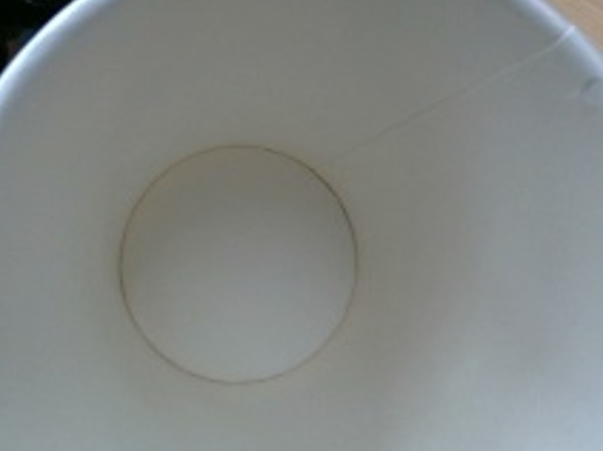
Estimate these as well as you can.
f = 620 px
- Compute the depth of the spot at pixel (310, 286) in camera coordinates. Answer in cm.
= 11.9
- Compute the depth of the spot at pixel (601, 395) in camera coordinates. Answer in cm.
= 7.4
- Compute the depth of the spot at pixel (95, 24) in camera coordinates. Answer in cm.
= 6.1
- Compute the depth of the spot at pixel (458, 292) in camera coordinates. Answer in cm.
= 9.4
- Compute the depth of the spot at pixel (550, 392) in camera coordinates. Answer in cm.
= 7.9
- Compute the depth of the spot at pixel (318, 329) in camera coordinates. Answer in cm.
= 11.9
